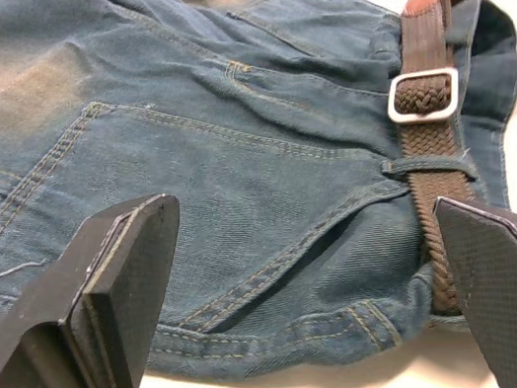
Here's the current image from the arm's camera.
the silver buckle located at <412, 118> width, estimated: 4 cm.
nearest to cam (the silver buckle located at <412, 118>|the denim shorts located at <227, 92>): The silver buckle.
